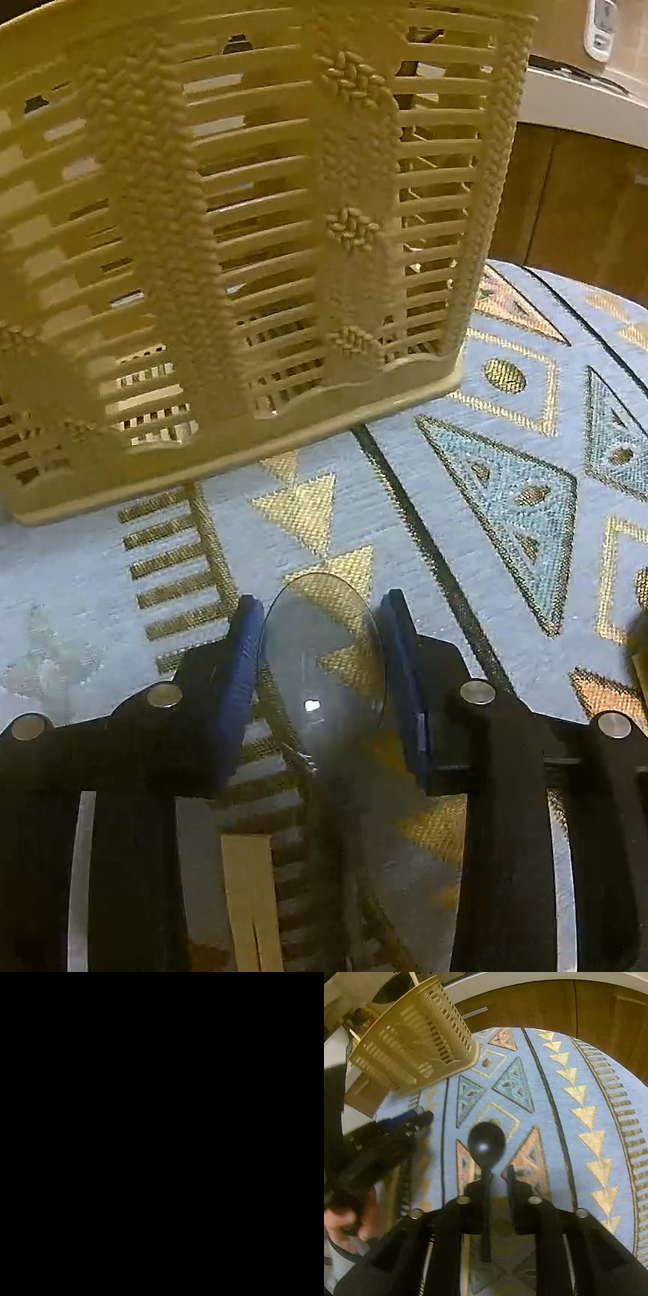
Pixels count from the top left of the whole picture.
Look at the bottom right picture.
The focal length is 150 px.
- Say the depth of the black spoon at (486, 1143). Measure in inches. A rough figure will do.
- The camera is 5 inches from the black spoon at (486, 1143).
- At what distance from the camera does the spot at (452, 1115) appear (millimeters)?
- 189 millimeters.
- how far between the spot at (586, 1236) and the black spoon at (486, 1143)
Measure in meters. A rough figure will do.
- Roughly 0.11 meters.
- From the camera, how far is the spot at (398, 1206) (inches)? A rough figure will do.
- Around 7 inches.
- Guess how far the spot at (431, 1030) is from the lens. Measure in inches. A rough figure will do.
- It's roughly 6 inches from the lens.
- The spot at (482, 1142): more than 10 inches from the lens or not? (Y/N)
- N
